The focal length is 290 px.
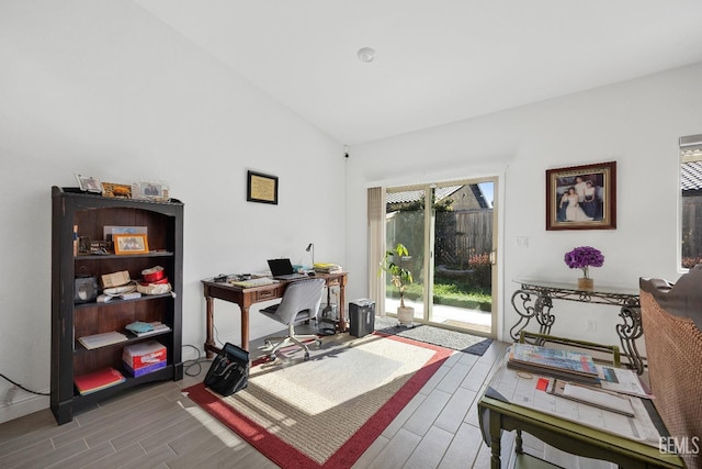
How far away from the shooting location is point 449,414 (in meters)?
2.09

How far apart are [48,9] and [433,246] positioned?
4300 mm

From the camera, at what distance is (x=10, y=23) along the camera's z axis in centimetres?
196

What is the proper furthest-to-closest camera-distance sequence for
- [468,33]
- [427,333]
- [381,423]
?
[427,333]
[468,33]
[381,423]

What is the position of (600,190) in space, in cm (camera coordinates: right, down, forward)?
(253, -45, 296)

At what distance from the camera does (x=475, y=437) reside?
1850 millimetres

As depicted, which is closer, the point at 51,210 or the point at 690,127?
the point at 51,210

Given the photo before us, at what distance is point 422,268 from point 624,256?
84.2 inches

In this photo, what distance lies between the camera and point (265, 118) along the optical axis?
3.62 metres

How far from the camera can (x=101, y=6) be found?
2.35 m

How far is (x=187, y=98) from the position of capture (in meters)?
2.91

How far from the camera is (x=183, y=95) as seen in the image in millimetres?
2885

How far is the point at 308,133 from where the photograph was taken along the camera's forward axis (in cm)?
423

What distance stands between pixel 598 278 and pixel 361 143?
11.5 feet

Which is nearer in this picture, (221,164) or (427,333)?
(221,164)

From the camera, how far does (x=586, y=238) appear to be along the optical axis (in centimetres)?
304

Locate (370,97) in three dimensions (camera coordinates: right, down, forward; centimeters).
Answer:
(23, -165, 352)

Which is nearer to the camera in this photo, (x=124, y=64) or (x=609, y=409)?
(x=609, y=409)

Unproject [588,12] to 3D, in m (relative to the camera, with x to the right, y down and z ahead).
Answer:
(1.75, -1.63, 2.15)

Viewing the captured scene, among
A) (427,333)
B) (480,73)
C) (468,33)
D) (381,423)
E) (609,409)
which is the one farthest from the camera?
(427,333)

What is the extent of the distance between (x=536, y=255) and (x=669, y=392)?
260 cm

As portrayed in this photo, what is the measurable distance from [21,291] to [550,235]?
467cm

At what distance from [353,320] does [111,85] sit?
327cm
